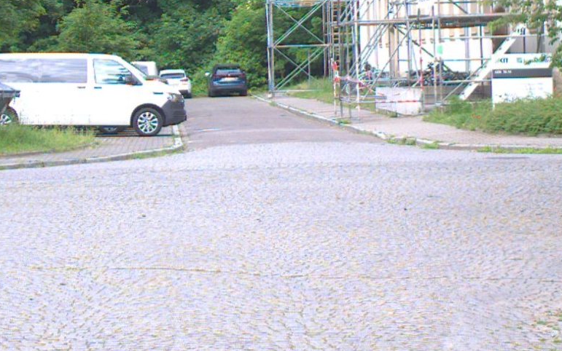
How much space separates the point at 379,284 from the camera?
1764cm

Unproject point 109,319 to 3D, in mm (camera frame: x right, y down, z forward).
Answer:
(-1058, 885, 15457)

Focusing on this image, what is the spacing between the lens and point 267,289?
17.3m

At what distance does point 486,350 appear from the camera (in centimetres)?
1381

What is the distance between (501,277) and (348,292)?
5.40 feet

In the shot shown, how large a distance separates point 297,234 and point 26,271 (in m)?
3.96

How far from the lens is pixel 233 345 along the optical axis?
14.0 meters

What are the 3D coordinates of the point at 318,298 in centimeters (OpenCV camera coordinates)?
(24, 81, 1650)

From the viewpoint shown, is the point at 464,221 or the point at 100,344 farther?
the point at 464,221

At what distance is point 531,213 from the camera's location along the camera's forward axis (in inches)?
982

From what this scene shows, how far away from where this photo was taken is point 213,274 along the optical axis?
1830 centimetres

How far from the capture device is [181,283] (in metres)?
17.7

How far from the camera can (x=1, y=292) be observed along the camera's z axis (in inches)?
686

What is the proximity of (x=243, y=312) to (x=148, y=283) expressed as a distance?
2.21 m

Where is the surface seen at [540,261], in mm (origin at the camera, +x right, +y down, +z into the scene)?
(2003, 661, 19458)

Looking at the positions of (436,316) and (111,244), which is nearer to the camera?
(436,316)

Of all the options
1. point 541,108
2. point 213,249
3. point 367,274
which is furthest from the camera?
point 541,108

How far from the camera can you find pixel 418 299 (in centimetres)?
1641

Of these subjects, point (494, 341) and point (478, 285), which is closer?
point (494, 341)

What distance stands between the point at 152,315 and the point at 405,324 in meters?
1.72

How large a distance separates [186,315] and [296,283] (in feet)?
7.44

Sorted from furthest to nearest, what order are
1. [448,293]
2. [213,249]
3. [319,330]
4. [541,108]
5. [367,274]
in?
1. [541,108]
2. [213,249]
3. [367,274]
4. [448,293]
5. [319,330]

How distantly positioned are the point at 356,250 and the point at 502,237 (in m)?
1.89
